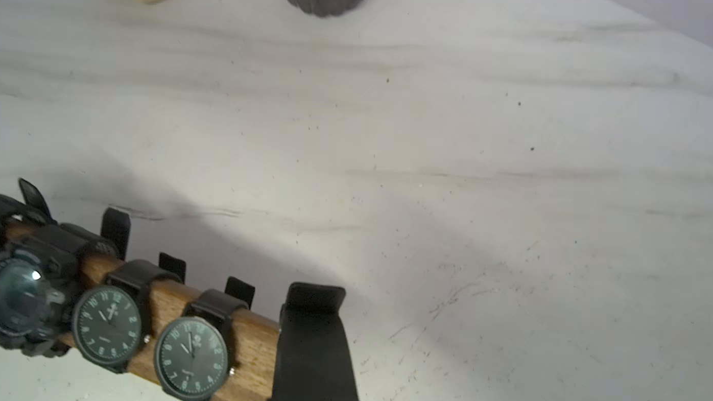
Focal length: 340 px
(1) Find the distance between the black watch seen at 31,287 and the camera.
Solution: 18.1cm
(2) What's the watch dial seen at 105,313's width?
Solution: 3.8cm
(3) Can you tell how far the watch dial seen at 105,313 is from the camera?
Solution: 18.5cm
